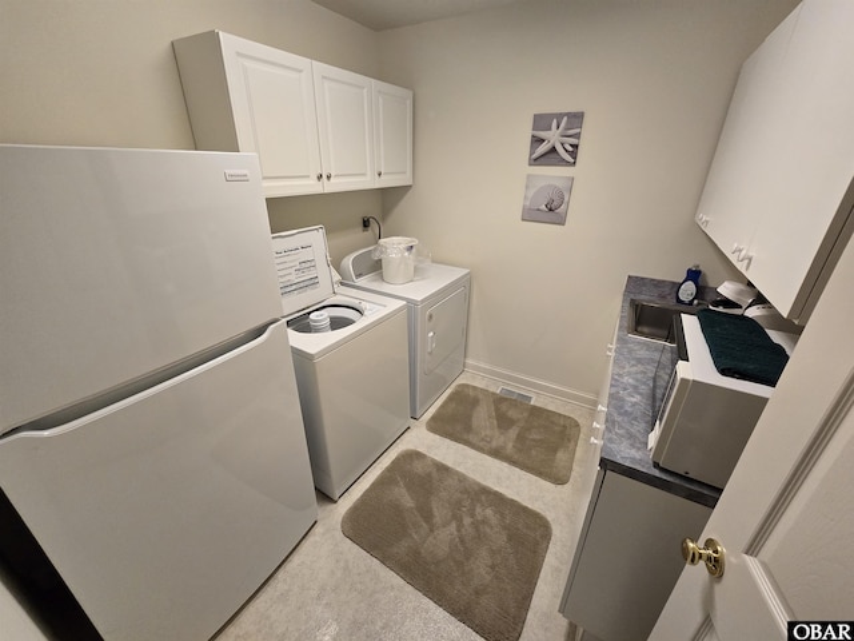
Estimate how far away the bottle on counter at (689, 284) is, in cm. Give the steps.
Edges: (696, 264), (683, 304)
True size ~ 23.1 cm
Size in the image = sqrt((696 - 683)**2 + (304 - 264)**2) = 42 px
Focal length ~ 340 px
Distance = focal length * true size / size in the image = 340 * 23.1 / 42 = 187.0 cm
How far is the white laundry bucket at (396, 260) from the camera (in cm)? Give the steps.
Edges: (396, 236), (396, 284)
True size ~ 30.9 cm
Size in the image = 284 - 236 = 48 px
Distance = focal length * true size / size in the image = 340 * 30.9 / 48 = 218.9 cm
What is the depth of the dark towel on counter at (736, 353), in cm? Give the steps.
Edges: (702, 335), (789, 355)
True size ~ 22.8 cm
Size in the image = sqrt((789 - 702)**2 + (355 - 335)**2) = 89 px
Distance = focal length * true size / size in the image = 340 * 22.8 / 89 = 87.1 cm
